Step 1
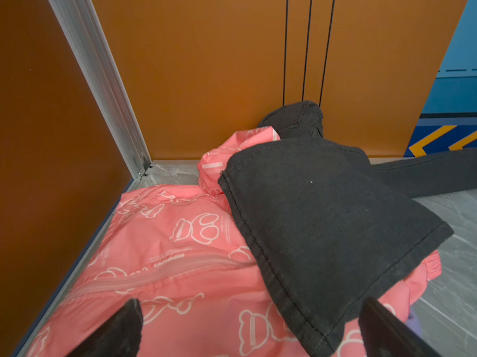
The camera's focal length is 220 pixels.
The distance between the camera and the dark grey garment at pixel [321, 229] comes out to 21 cm.
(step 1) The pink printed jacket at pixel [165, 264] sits 26 cm from the camera.
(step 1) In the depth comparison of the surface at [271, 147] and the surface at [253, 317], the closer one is the surface at [253, 317].
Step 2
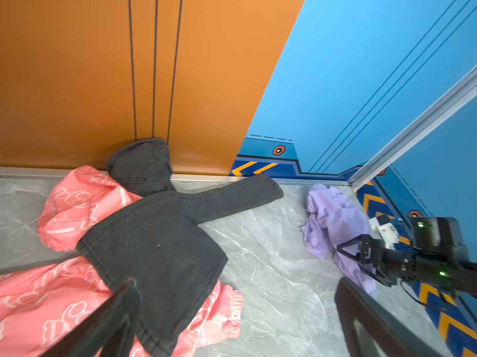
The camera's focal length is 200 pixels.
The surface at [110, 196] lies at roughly 37 cm from the camera.
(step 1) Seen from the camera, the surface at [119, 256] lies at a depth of 29 cm.
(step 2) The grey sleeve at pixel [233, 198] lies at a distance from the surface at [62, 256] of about 39 cm.
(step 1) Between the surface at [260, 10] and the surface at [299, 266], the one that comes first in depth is the surface at [299, 266].
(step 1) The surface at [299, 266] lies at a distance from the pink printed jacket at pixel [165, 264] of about 15 cm.
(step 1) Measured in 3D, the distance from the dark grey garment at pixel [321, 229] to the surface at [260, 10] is 34 cm.
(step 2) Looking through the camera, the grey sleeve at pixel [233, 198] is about 59 cm away.
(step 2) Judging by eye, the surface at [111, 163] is 44 cm from the camera.
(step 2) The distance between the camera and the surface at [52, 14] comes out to 29 cm.
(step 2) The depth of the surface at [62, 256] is 39 cm.
